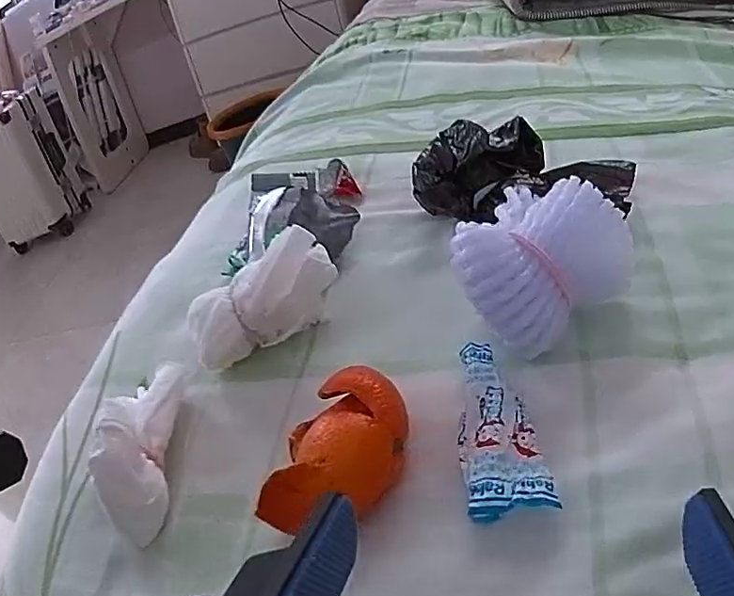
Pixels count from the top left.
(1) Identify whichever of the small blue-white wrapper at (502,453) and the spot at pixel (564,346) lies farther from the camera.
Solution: The spot at pixel (564,346).
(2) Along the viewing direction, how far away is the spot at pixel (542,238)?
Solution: 22.7 centimeters.
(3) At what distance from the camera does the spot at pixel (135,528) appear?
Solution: 21.6 centimeters.
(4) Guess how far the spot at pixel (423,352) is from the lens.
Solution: 26.1 centimeters.
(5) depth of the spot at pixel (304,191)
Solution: 31.9 centimeters.
